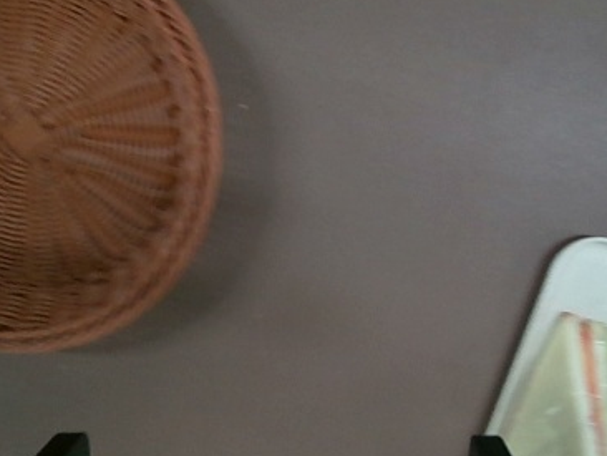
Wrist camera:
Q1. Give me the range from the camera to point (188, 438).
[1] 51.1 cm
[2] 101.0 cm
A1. 1

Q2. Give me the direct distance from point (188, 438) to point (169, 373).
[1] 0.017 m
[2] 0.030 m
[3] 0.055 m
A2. 3

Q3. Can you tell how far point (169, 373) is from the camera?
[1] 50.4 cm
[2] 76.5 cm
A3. 1

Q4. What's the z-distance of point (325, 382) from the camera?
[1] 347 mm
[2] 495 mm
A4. 2

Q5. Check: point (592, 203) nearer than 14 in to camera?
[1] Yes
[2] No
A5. 2

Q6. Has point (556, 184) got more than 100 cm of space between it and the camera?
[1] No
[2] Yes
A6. 1

